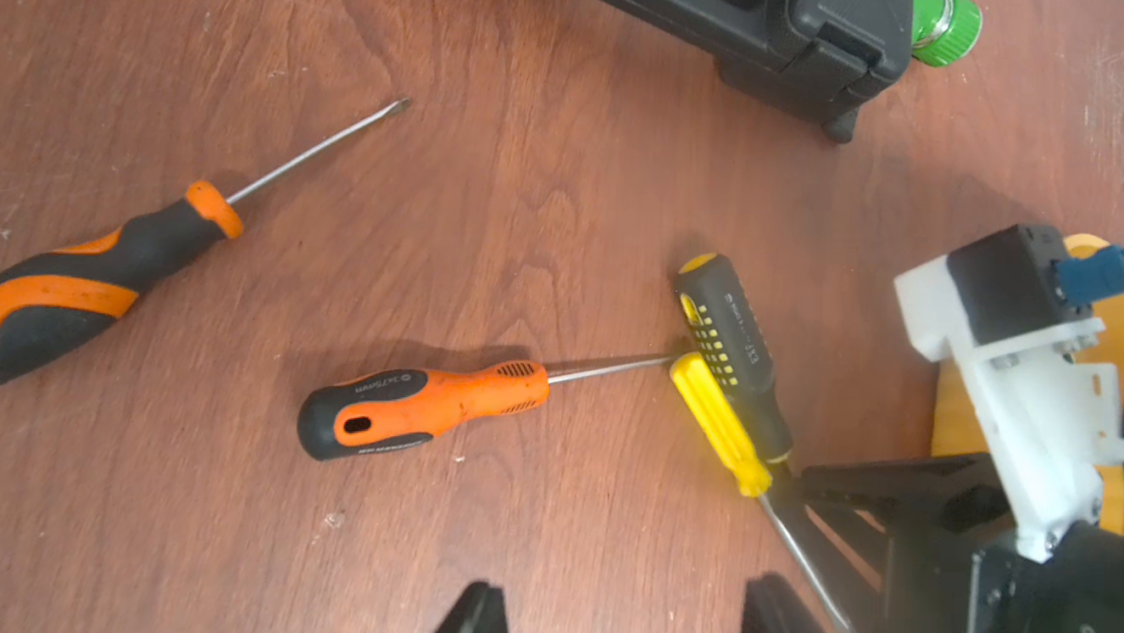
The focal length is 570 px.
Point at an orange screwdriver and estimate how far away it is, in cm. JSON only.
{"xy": [385, 411], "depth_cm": 18.9}
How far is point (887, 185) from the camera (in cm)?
34.0
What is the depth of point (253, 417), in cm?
19.5
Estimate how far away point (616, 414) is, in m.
0.249
